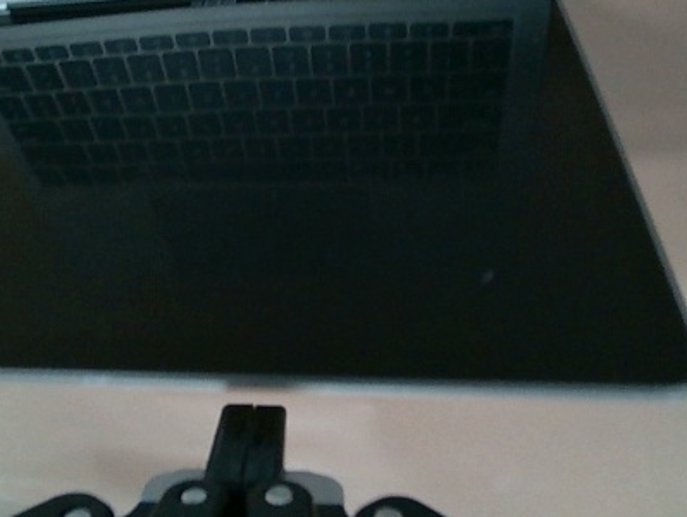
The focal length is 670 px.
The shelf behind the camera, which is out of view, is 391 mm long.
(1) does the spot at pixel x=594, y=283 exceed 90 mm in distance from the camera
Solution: yes
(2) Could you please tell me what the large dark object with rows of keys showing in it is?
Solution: A laptop
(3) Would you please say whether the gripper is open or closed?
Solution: Closed
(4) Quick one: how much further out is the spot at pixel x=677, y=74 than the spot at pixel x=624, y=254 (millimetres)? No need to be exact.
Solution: about 147 mm
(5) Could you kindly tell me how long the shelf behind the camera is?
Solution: The shelf behind the camera is 391 mm long.
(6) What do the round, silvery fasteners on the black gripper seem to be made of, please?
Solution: Metal
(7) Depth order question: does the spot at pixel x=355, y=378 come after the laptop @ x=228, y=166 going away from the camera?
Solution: no
